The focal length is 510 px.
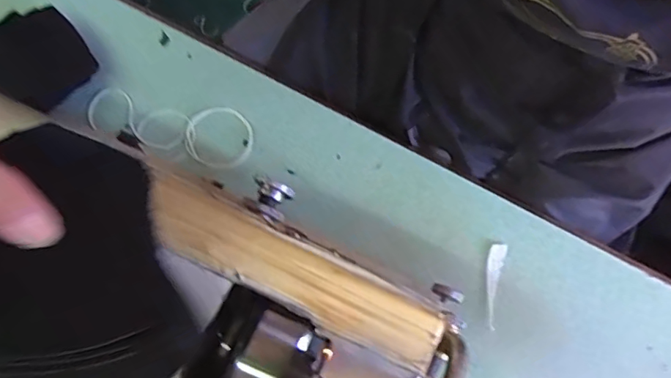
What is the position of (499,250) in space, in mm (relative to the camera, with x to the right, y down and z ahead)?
(142, 54, 441)

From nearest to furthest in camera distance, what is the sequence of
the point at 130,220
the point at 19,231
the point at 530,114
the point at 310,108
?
1. the point at 19,231
2. the point at 130,220
3. the point at 530,114
4. the point at 310,108

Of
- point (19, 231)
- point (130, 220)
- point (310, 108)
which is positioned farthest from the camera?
point (310, 108)

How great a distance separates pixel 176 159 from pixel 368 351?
0.875 ft

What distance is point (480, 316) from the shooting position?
428 mm

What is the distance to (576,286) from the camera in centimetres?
43.8

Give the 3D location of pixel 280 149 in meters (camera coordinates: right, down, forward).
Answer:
(-0.050, -0.036, 0.461)

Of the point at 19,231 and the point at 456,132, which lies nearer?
the point at 19,231

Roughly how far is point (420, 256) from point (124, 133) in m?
0.288

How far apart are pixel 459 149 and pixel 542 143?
0.076 m

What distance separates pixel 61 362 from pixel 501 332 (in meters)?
0.327

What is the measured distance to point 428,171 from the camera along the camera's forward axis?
0.459m

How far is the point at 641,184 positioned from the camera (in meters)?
0.437

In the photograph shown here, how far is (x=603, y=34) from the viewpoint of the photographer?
0.286m

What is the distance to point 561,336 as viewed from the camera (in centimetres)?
43.1

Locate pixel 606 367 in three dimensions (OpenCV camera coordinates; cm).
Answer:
(22.8, 15.0, 42.6)

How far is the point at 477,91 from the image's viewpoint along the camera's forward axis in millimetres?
440

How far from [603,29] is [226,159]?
12.17 inches

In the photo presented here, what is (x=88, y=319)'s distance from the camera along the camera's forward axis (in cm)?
28.1

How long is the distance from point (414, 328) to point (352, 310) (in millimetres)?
38

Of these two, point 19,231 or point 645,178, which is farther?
point 645,178

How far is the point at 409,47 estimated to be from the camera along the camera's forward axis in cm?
44.4

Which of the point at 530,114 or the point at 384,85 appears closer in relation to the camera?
the point at 530,114
